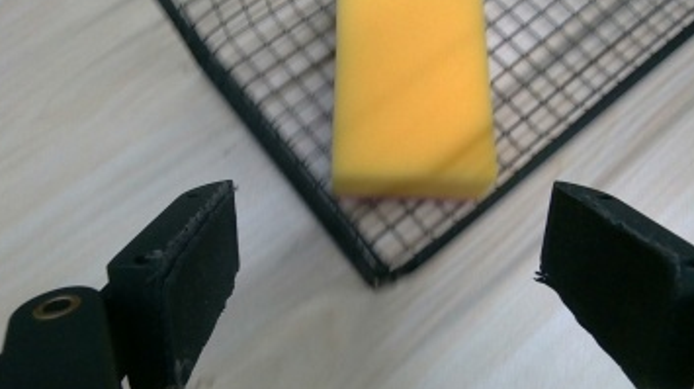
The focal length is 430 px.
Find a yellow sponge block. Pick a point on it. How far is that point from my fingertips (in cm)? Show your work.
Where the fingertips would meet: pixel (390, 206), depth ≈ 11.4 cm
Yellow sponge block: pixel (413, 106), depth ≈ 18.1 cm
Ahead = object depth - fingertip depth = 18.1 - 11.4 = 6.7 cm
Right of the fingertips ≈ 1.6 cm
Down from the fingertips ≈ -3.8 cm
Straight-line distance = √(ahead² + right² + down²) = √(6.7² + 1.6² + (-3.8)²) = 7.9 cm
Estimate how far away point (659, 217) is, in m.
0.202
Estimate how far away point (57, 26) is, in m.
0.229
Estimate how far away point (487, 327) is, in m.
0.189
